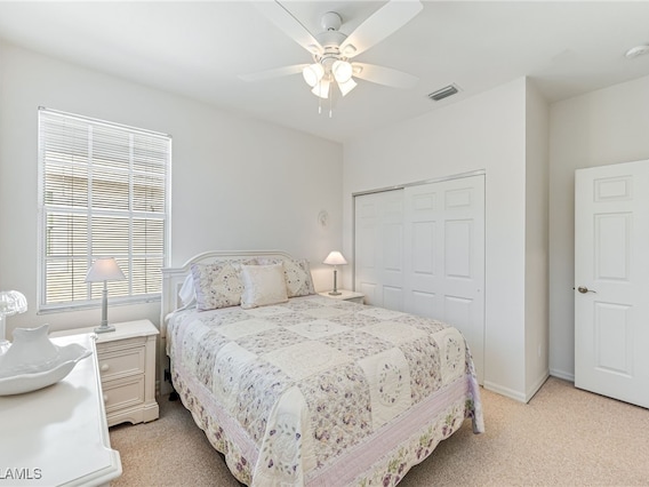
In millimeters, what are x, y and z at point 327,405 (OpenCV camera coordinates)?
(14, 697, 1327)

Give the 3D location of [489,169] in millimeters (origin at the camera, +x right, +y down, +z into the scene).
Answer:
(1556, -692, 2880)

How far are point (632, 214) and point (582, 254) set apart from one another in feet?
1.59

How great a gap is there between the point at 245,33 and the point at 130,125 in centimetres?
142

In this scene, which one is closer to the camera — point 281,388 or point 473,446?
point 281,388

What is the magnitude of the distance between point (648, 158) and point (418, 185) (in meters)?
1.94

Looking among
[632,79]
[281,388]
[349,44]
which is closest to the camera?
[281,388]

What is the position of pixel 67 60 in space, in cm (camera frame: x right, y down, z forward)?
(-202, -145, 245)

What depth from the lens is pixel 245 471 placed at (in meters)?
1.45

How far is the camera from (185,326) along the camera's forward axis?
7.71 feet

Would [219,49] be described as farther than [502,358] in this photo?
No

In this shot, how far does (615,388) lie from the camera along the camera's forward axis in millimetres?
2643

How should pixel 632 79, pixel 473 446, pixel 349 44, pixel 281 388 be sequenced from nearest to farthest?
pixel 281 388 < pixel 349 44 < pixel 473 446 < pixel 632 79

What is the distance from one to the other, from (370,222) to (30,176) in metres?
3.33

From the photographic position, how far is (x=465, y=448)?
2.03 metres

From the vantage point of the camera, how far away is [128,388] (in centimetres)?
232

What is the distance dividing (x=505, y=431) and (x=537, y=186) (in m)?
2.13

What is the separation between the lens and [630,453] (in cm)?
197

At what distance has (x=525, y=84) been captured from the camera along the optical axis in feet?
8.65

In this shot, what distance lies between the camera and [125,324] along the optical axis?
2602 millimetres

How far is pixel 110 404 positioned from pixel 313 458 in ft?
5.97

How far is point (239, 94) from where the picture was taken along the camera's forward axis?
2.96 metres

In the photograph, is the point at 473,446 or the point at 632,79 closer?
the point at 473,446
